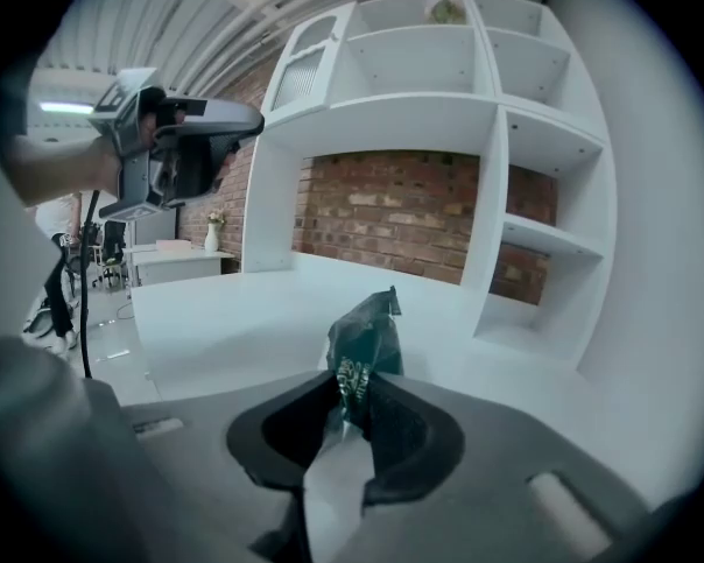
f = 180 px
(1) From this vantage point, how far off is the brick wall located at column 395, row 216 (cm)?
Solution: 64.5 cm.
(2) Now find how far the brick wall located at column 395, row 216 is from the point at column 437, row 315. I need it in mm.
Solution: 398 mm.
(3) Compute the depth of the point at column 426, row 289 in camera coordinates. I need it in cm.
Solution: 55.6 cm.
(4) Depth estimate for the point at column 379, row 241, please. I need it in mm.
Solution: 690 mm.
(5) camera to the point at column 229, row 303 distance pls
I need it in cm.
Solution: 34.5 cm.
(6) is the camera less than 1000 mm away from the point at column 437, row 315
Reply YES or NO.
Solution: YES.
